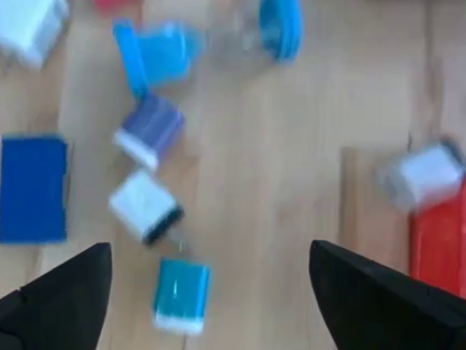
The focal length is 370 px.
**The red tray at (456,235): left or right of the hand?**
Confirmed: right.

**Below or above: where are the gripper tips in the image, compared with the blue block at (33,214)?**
The gripper tips appear below the blue block at (33,214) in the image.

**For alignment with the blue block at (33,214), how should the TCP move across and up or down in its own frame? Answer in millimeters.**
Move 96 millimeters to the left and 25 millimeters down.

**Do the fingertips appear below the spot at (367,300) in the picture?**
No.

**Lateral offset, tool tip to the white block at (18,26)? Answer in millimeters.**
Probably 105 millimeters to the left.

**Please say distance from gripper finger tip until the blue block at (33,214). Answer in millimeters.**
Something like 136 millimeters.

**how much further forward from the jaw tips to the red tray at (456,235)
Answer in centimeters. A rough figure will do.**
6 centimeters or so.

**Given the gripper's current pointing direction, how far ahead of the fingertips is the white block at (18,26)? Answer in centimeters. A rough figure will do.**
13 centimeters along the approach axis.

